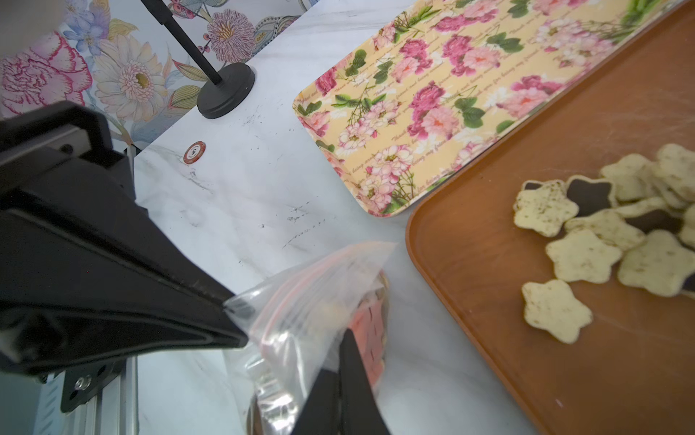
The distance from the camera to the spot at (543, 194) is 154 mm.
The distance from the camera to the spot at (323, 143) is 269 mm.
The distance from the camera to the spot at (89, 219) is 69 mm.
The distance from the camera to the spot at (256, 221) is 265 mm.
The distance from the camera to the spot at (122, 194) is 79 mm.
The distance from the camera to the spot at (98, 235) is 70 mm.
